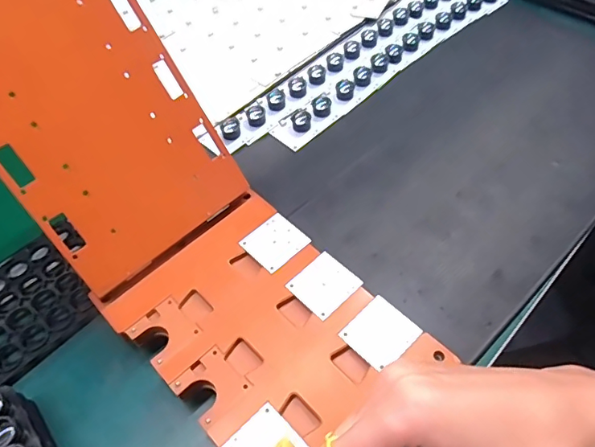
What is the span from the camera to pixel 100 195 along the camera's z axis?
377mm

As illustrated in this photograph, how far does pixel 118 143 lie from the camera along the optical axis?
382 millimetres

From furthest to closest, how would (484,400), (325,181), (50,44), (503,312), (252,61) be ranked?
(252,61) > (325,181) > (503,312) > (50,44) > (484,400)

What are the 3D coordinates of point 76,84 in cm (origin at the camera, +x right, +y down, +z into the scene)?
(-16.8, -10.6, 36.5)

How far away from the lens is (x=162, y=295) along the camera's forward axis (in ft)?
1.29

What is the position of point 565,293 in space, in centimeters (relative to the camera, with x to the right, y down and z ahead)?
(50.5, 13.1, 90.0)

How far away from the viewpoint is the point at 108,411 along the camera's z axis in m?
0.38

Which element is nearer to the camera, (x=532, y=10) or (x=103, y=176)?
(x=103, y=176)

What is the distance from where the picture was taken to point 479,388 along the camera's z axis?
0.21m

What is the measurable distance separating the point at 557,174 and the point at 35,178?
481 mm

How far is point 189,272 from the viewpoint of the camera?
15.99 inches

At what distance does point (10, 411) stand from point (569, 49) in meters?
0.72

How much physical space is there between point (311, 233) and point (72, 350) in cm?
23.0

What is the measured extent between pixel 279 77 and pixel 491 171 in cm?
27.6

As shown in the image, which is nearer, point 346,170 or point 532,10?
point 346,170

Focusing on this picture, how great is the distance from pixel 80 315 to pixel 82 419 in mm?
89

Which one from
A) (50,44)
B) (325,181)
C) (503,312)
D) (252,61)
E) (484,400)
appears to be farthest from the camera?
(252,61)

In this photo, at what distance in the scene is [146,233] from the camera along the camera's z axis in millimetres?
398

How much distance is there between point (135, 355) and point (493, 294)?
1.008 feet

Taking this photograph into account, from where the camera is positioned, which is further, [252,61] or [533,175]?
[252,61]

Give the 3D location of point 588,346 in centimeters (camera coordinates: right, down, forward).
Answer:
(53.9, 22.8, 88.7)

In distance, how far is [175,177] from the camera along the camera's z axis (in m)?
0.41

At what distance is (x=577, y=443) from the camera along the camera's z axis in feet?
0.65
